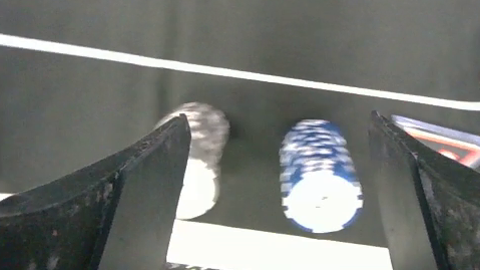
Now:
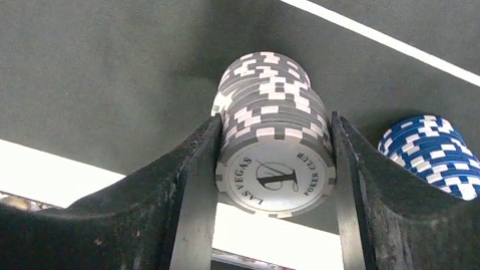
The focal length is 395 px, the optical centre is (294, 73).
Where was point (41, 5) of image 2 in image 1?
[62, 110]
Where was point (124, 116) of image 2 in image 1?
hidden
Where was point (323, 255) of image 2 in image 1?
[294, 259]
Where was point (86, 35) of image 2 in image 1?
[88, 121]
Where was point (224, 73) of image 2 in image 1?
hidden
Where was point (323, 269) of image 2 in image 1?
out of view
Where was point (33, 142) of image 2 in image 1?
hidden
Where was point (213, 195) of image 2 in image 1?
on the gripper
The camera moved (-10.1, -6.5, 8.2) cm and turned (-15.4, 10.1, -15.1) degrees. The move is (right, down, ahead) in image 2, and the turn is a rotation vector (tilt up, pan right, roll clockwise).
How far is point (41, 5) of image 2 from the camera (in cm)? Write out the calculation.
Match in image 1: (62, 110)
Lens distortion: small
Corrected for the turn = (62, 110) rotated by (15.4, -10.1, 15.1) degrees = (-41, -82)
Parallax in y = -82 - 5 = -87 px
Pixels from centre = -82 - 73 = -155 px
Depth = (focal length × move down - pixels from centre × move ahead) / parallax = (395 × (-6.5) - (-155) × 8.2) / (-87) = (-2567.5 - (-1271)) / (-87) = -1296.5 / (-87) = 14.9 cm
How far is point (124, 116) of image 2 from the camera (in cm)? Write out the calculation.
Match in image 1: hidden, so can't triangulate
Depth by eye ≈ 18.1 cm
